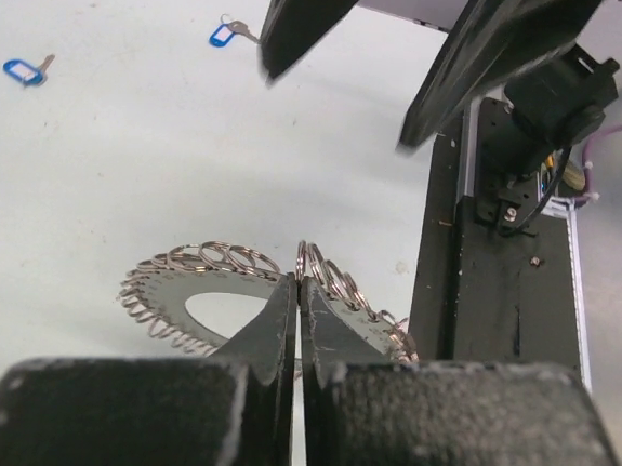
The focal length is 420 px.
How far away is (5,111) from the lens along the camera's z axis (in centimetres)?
43.5

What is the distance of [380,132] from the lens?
50.3cm

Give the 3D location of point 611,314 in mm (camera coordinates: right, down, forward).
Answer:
(299, 81, 421)

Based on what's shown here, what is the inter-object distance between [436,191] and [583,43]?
0.187 meters

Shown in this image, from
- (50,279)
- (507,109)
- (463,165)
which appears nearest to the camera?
(50,279)

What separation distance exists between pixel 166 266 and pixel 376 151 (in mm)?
359

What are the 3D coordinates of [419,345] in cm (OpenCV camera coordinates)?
(9.6, 10.0, 37.7)

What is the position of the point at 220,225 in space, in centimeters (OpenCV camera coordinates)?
(-8.8, -0.7, 40.6)

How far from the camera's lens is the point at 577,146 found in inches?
21.28

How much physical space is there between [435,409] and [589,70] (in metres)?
0.425

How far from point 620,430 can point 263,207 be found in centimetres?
37.4

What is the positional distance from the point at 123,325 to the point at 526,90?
0.417 meters

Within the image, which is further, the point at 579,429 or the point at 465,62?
the point at 465,62

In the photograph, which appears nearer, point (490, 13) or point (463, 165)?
point (490, 13)

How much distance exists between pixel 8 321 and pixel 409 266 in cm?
35.2

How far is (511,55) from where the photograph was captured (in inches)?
5.18

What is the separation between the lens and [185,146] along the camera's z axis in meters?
0.448

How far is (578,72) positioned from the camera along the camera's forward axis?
364 mm

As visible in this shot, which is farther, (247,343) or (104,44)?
(104,44)

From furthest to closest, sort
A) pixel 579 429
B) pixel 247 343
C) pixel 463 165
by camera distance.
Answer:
pixel 463 165
pixel 247 343
pixel 579 429

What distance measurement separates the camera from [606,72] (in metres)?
0.352

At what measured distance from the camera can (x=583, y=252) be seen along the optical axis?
0.455 m

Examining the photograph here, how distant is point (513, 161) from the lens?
18.29 inches
